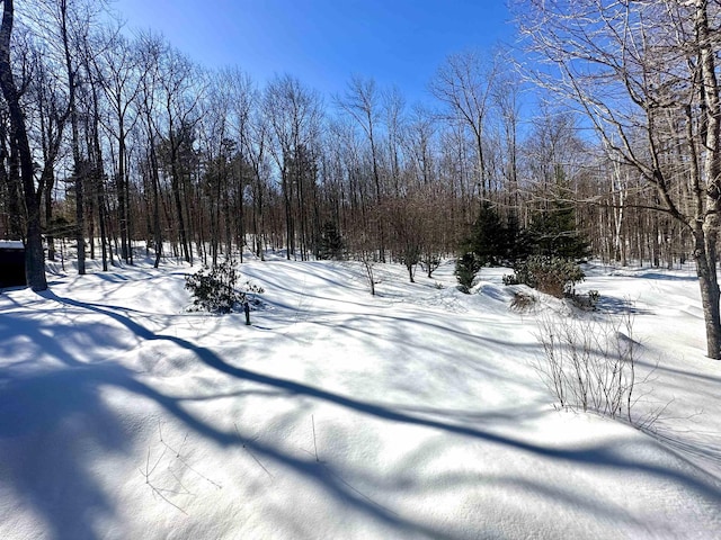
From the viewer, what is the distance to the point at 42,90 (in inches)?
465

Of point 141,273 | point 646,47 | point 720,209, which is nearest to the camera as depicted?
point 646,47

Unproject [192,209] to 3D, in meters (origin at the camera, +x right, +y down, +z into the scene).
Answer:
(-13.41, -4.80, 26.42)

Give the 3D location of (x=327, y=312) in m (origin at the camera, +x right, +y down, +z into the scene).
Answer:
(-0.71, 0.91, 7.11)

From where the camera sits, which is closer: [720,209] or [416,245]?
[720,209]

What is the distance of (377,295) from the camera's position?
39.2ft

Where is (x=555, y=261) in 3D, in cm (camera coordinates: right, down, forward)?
(599, -26, 1017)

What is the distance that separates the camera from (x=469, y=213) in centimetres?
2883

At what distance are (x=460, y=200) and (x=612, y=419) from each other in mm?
28849

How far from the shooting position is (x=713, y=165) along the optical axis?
3.90 m

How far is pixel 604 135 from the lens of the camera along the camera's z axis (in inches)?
162

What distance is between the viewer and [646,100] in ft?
12.3

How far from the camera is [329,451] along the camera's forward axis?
2273 mm

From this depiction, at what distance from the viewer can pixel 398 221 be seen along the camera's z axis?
1523 cm

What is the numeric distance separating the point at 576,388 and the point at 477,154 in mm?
25368

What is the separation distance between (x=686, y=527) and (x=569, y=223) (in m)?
18.1

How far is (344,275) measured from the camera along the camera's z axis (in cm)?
1416

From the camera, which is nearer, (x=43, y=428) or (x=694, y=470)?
(x=694, y=470)

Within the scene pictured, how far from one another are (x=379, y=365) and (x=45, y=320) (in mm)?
5760

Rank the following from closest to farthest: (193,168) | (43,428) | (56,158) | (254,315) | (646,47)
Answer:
(43,428) → (646,47) → (254,315) → (56,158) → (193,168)

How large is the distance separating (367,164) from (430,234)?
52.4ft

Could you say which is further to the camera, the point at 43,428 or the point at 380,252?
the point at 380,252

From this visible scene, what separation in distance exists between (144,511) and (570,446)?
2631mm
